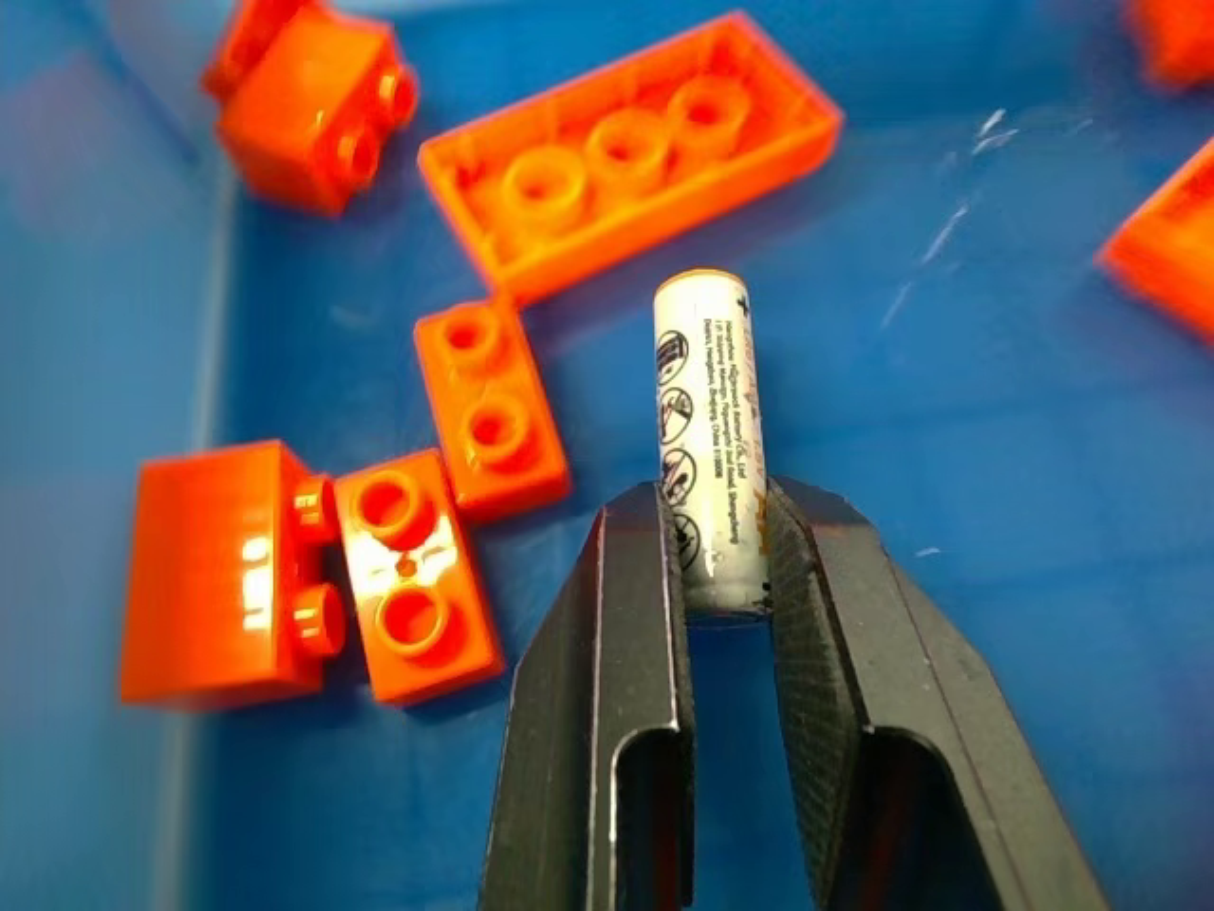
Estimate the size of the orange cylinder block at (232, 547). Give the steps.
Real size ≈ 3.6 cm
Edges: (232, 448), (232, 706)
Size in the image = 706 - 448 = 258 px
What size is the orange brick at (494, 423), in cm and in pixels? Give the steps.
Real size ≈ 3.3 cm
Edges: (460, 307), (520, 511)
Size in the image = √((520 - 460)² + (511 - 307)²) = 213 px
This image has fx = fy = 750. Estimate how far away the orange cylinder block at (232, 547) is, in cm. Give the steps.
Distance from the camera = focal length · real size / size in the image = 750 · 3.6 / 258 = 10.5 cm
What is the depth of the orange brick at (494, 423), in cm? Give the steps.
Distance from the camera = focal length · real size / size in the image = 750 · 3.3 / 213 = 11.6 cm
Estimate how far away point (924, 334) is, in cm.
12.9
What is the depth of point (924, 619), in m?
0.069
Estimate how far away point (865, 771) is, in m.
0.062
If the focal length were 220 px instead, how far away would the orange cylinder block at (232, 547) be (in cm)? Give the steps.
Distance from the camera = focal length · real size / size in the image = 220 · 3.6 / 258 = 3.1 cm
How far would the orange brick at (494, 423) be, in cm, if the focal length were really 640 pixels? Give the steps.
Distance from the camera = focal length · real size / size in the image = 640 · 3.3 / 213 = 9.9 cm
